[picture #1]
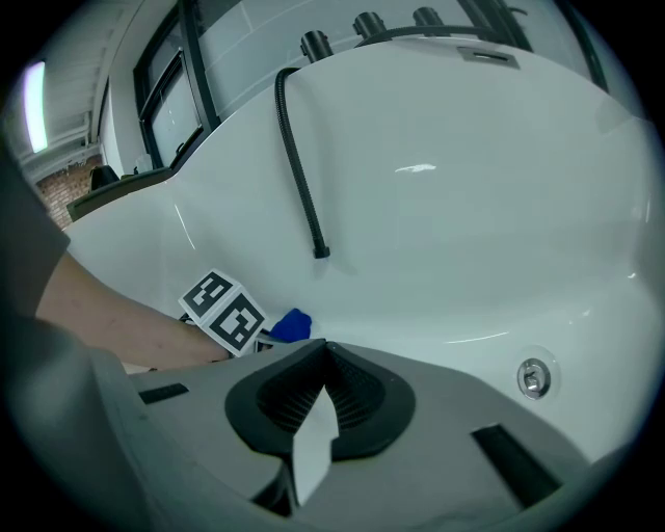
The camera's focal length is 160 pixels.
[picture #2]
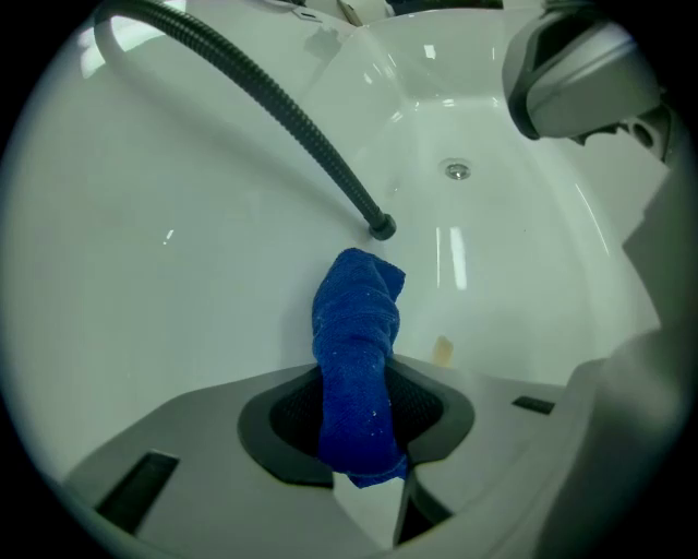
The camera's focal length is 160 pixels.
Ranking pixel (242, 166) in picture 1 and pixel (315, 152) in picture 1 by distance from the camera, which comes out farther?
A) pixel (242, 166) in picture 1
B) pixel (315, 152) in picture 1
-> A) pixel (242, 166) in picture 1
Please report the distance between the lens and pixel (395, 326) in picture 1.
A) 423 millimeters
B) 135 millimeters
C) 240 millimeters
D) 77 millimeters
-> C) 240 millimeters
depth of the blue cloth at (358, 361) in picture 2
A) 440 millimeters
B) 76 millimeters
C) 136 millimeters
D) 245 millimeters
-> B) 76 millimeters
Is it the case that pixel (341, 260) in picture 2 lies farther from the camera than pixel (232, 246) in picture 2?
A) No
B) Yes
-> B) Yes
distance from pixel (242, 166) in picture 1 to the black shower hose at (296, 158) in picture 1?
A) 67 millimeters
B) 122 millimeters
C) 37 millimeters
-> B) 122 millimeters
